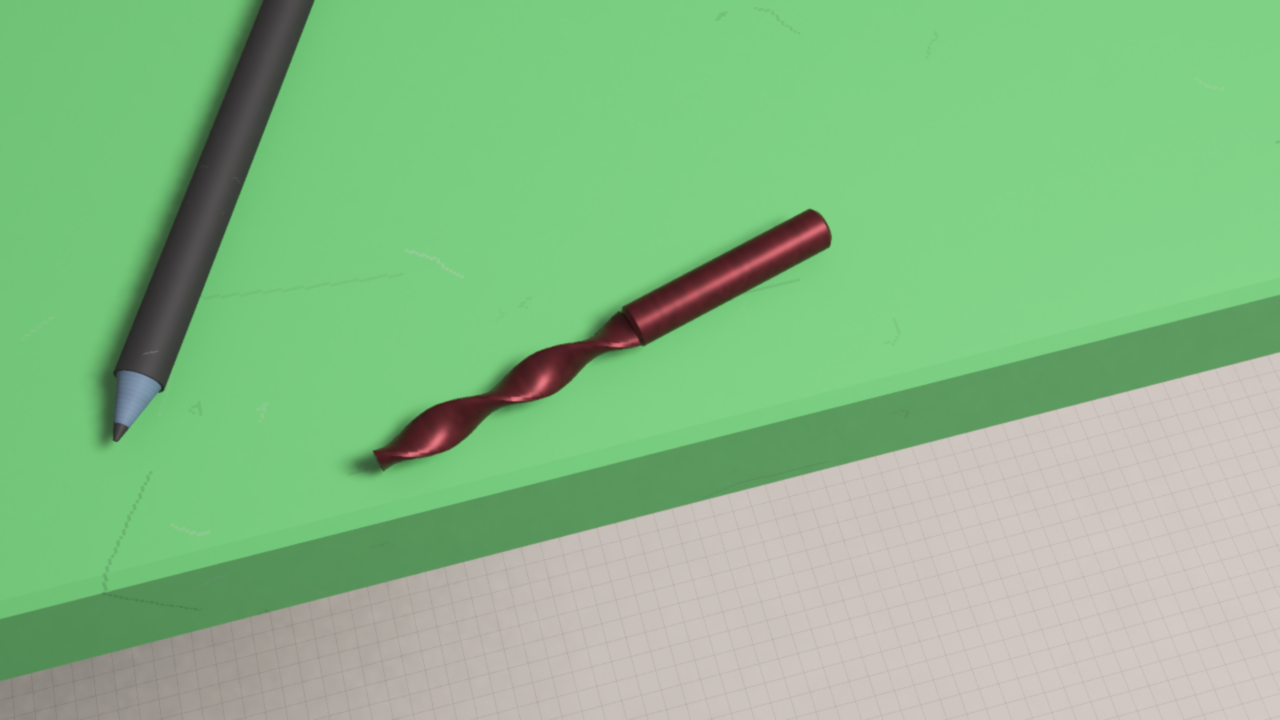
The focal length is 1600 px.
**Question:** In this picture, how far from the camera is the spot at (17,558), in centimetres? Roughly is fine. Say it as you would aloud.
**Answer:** twenty-three centimetres

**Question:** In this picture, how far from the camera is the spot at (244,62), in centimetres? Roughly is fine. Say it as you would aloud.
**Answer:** twenty-six centimetres

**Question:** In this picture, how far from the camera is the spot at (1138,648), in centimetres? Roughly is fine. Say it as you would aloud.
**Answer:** one hundred three centimetres

